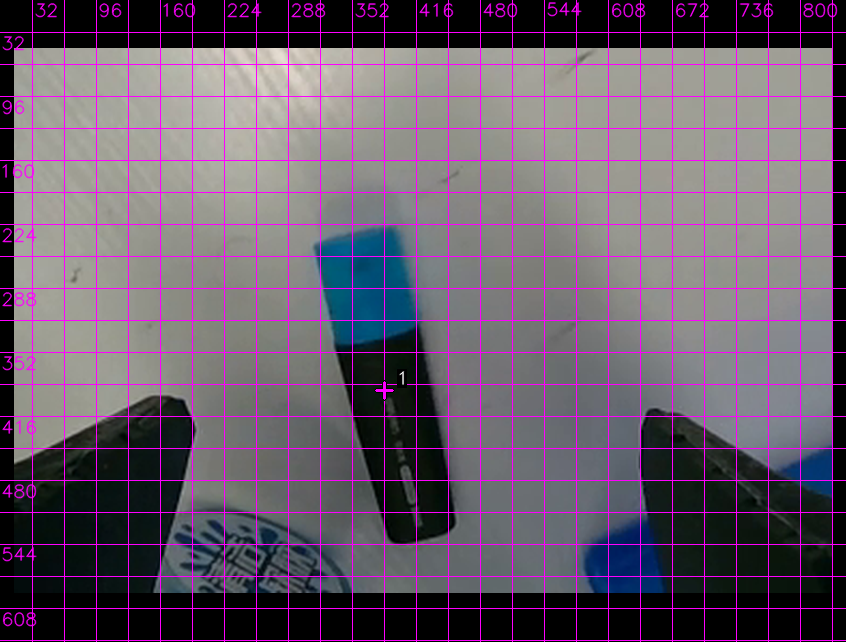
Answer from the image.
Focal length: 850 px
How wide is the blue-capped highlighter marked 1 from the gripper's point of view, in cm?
2.6 cm
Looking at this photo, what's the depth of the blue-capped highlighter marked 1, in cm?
27.0 cm
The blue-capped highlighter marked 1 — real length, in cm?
10.6 cm
